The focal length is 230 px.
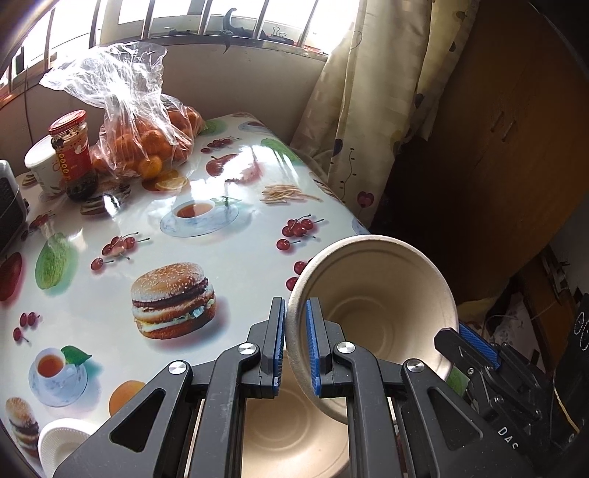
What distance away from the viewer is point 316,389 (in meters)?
0.069

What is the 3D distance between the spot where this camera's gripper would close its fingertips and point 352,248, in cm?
5.8

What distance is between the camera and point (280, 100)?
0.567 metres

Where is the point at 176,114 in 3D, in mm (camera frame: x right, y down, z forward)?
(-204, -230, 307)

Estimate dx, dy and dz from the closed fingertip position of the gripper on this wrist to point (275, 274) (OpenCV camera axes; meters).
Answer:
(-0.021, -0.002, 0.135)

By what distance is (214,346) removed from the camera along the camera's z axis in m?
0.196

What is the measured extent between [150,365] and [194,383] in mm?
154

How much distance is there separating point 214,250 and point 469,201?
869mm

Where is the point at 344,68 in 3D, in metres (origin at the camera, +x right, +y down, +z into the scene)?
(0.136, -0.470, 0.449)

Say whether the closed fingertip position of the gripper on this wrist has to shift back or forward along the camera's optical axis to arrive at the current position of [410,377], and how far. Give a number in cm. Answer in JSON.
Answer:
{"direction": "back", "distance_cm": 7.1}

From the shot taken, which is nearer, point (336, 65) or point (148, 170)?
point (148, 170)

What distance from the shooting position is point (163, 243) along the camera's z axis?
9.66 inches

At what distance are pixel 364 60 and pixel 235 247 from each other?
0.449 metres

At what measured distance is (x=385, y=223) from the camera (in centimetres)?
73.0

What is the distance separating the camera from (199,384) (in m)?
0.065

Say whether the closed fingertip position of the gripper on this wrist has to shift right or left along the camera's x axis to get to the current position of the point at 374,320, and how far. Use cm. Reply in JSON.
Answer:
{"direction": "right", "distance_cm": 6.9}

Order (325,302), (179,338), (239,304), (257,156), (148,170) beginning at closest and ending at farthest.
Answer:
(325,302)
(179,338)
(239,304)
(148,170)
(257,156)

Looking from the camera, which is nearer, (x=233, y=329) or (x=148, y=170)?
(x=233, y=329)

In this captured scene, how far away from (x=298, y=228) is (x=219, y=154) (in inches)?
8.57

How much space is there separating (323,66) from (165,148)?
0.544m

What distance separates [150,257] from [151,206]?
0.289 feet

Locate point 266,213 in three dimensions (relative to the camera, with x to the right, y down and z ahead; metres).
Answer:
(-0.038, -0.048, 0.321)

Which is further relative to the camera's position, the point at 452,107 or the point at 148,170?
the point at 452,107

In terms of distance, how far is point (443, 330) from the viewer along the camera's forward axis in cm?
12.6

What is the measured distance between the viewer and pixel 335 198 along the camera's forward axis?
0.378m

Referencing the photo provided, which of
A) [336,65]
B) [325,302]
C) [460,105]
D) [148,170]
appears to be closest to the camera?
[325,302]

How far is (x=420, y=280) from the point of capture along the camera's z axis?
0.517ft
